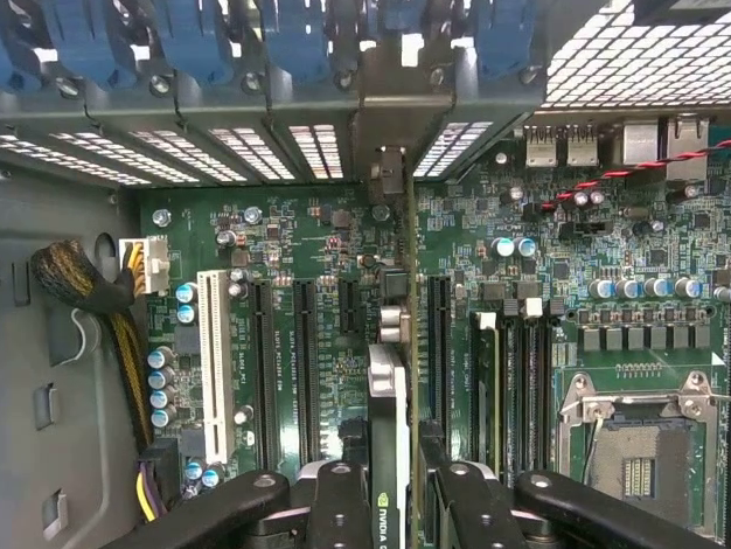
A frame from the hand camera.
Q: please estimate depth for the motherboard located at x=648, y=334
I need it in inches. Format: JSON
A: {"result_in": 8.3}
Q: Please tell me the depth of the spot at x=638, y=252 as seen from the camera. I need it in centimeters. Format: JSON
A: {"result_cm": 21.3}
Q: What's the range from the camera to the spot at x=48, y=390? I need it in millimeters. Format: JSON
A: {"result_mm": 156}
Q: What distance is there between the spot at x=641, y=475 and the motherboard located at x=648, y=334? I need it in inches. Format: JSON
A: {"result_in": 2.7}
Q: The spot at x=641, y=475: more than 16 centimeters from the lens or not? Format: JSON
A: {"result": true}
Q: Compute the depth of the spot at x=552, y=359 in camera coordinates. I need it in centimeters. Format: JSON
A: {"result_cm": 21.4}
